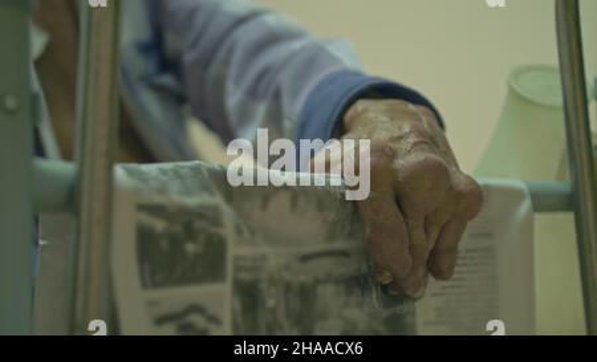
(1) Please compare the shirt cuff at (342, 98) and the folded newspaper at (295, 261) and say which is nearer to the camera.
Solution: folded newspaper
